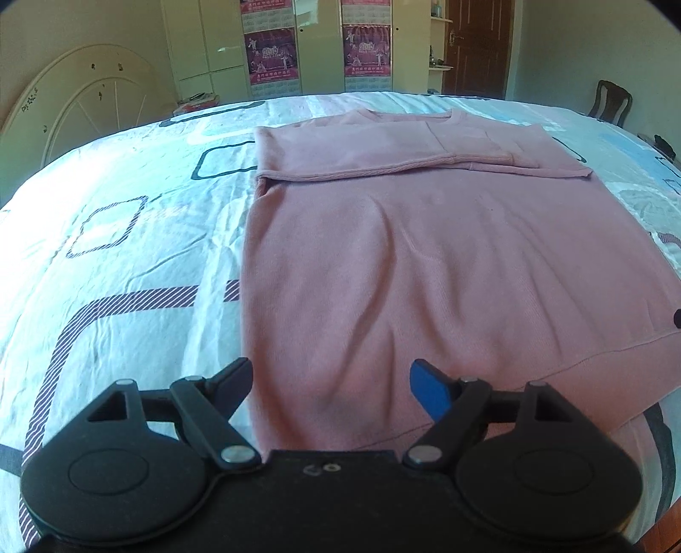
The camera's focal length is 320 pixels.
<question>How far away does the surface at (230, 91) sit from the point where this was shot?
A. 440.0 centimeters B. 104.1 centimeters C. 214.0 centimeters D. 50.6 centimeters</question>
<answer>C</answer>
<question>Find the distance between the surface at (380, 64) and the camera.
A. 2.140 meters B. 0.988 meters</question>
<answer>A</answer>
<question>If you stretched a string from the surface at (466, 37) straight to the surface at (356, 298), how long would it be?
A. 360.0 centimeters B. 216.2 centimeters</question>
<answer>A</answer>
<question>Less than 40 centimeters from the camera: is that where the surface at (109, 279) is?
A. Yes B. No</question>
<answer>A</answer>
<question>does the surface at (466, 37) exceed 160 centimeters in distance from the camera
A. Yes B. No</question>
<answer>A</answer>
